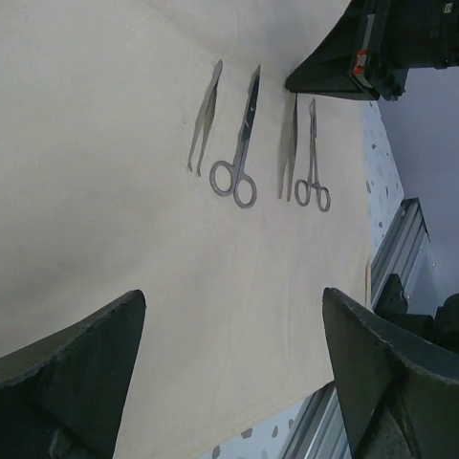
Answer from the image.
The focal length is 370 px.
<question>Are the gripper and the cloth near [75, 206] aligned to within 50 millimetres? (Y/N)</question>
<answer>N</answer>
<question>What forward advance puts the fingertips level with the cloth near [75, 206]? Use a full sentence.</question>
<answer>The remaining forward travel before the fingers are even with the cloth near [75, 206] is 6.9 centimetres.</answer>
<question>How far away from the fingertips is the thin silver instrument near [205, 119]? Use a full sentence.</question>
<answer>The distance separating the thin silver instrument near [205, 119] from the fingertips is 18.4 centimetres.</answer>
